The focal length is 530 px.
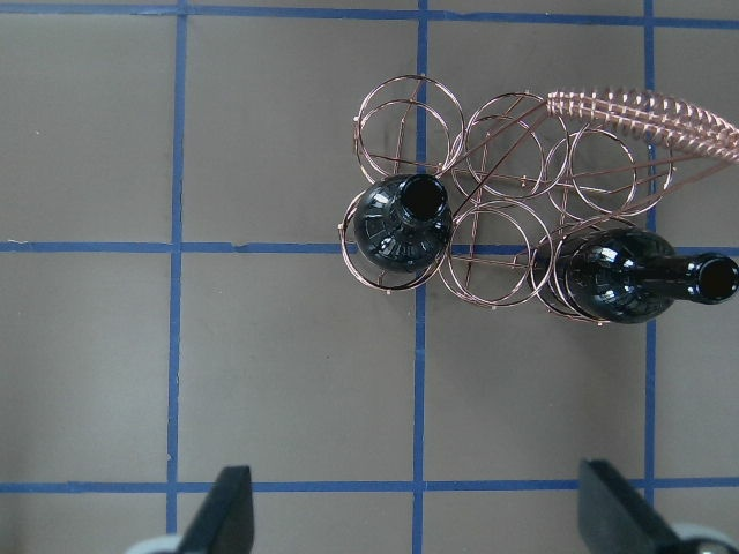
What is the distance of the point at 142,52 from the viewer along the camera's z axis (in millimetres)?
530

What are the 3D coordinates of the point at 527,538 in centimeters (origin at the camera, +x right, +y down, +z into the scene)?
(15.3, 26.8, 53.9)

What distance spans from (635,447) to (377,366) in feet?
0.91

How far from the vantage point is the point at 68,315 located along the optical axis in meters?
0.53

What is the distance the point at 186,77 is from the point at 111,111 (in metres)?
0.08

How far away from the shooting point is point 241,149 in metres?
0.53

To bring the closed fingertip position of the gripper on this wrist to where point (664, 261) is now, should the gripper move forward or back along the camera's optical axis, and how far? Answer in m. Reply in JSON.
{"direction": "forward", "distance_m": 0.174}

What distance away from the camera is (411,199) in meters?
0.28

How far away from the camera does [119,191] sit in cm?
52.8

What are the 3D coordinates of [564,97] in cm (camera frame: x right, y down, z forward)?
(8.1, -7.6, 22.9)

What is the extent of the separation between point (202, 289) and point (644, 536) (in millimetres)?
480

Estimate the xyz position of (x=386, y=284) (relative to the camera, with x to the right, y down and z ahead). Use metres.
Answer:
(0.010, 0.011, 0.533)

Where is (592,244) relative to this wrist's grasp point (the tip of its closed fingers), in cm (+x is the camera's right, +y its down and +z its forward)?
(15.1, -8.2, 23.9)

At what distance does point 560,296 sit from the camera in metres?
0.43

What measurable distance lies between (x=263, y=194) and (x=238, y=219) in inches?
1.41

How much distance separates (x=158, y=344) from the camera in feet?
1.73

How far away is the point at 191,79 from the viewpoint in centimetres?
53.1

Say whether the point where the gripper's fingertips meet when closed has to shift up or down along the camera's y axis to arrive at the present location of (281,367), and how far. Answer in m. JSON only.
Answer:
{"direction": "down", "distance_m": 0.034}

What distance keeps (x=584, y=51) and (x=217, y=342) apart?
18.74 inches

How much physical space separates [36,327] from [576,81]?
23.47 inches

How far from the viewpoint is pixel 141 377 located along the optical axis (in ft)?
1.73

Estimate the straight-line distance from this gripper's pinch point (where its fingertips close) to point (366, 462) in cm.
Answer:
39.6
